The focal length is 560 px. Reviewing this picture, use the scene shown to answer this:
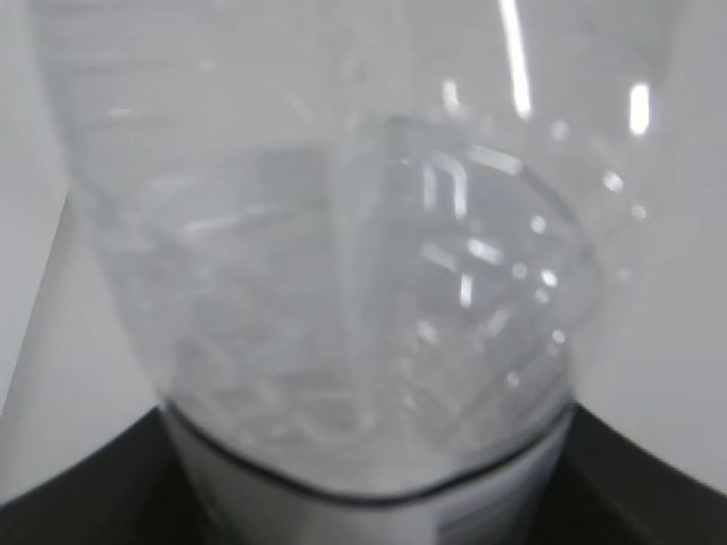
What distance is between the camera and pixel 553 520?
8.0cm

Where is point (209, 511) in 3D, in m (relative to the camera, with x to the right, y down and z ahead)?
(-0.025, 0.042, 0.090)

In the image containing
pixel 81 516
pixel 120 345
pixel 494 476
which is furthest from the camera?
pixel 120 345

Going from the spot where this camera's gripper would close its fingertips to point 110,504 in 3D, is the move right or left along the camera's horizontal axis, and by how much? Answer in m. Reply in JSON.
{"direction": "left", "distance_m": 0.029}

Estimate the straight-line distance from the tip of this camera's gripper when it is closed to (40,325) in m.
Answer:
0.456

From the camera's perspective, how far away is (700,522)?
6.1cm

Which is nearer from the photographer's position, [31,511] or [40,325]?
[31,511]

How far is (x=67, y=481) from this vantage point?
0.233ft

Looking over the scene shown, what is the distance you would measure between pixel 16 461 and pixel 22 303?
0.404ft

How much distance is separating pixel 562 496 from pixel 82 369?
47.0 cm

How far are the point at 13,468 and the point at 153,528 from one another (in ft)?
1.536

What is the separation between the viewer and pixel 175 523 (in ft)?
0.243

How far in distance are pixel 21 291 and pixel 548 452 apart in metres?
0.477

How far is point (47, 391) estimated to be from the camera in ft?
1.504

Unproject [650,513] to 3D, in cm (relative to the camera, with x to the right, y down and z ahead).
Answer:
(3.2, 3.0, 6.4)

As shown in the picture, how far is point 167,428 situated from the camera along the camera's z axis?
8.5cm

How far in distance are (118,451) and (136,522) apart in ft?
0.063

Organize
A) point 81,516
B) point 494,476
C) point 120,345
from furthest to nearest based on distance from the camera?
point 120,345
point 494,476
point 81,516

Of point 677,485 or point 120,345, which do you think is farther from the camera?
point 120,345

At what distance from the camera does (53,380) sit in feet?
1.513

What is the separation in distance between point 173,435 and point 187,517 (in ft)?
0.038

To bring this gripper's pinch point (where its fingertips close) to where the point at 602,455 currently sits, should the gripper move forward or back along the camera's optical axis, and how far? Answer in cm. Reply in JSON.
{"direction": "back", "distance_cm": 4.3}

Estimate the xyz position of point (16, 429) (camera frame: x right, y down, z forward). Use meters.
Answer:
(-0.279, 0.142, 0.448)

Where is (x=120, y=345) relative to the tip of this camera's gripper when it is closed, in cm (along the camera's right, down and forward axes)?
(-20.3, 5.3, 34.7)

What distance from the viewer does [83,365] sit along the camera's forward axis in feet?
1.522

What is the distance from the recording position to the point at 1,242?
43.2cm

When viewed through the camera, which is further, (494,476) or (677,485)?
(494,476)
